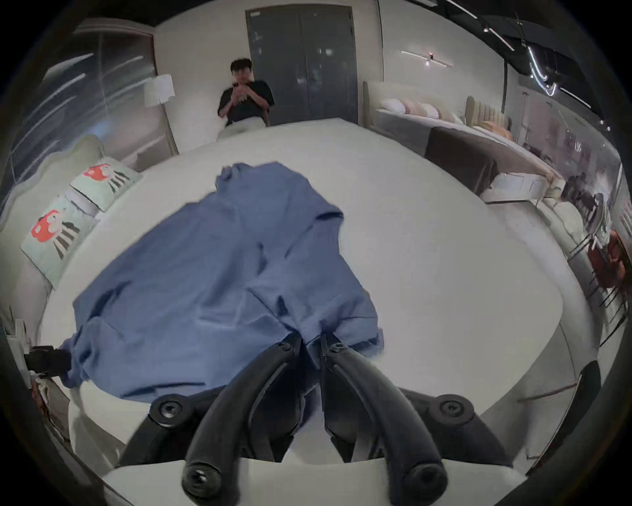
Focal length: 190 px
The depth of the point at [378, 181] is 37.2 centimeters.
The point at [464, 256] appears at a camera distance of 21.9 centimeters.
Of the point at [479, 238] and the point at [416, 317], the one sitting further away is the point at [479, 238].
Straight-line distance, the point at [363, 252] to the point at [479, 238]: 22.1 centimeters.
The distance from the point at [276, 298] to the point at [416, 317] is 14.0 centimeters.
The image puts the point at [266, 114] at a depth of 144.8 centimeters.
